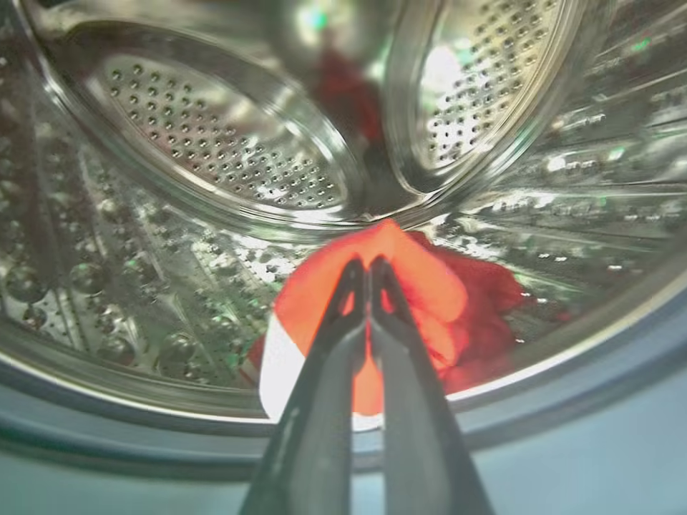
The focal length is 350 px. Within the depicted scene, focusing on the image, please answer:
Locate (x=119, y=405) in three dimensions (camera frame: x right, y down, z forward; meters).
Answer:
(-0.103, 0.068, 0.171)

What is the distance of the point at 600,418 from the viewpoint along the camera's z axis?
0.599 ft

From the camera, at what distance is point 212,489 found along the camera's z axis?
18.1cm

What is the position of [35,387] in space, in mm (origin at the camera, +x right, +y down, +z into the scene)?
(-117, 50, 141)

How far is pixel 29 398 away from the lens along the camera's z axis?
137 millimetres

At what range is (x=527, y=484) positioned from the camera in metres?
0.187

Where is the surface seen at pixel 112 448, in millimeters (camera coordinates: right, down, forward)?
(-101, 84, 161)

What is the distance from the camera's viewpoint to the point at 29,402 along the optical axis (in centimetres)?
13.7

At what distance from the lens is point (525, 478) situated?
0.622ft

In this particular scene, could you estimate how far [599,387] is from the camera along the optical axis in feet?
0.619

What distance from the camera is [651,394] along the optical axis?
166 millimetres

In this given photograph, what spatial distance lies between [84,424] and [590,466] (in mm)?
244

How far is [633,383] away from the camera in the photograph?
6.95 inches

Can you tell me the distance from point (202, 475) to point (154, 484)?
24 millimetres
